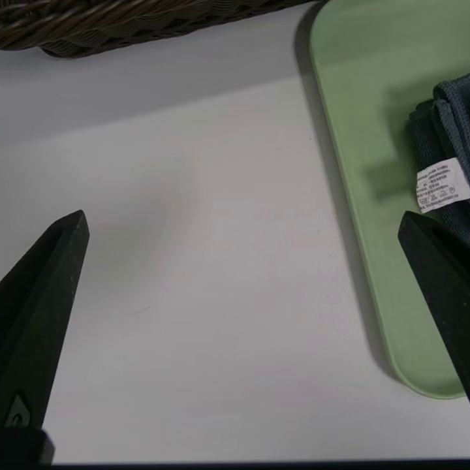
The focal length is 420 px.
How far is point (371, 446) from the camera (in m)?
0.269
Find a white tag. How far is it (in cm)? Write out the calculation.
Position in the image: (443, 188)
Edges: (416, 192), (464, 177)
Apparent size = sqrt((464 - 416)**2 + (192 - 177)**2) = 50 px
Real size ~ 2.9 cm
Depth = focal length * real size / apparent size = 420 * 2.9 / 50 = 24.4 cm
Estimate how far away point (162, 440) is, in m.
0.274
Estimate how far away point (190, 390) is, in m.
0.275
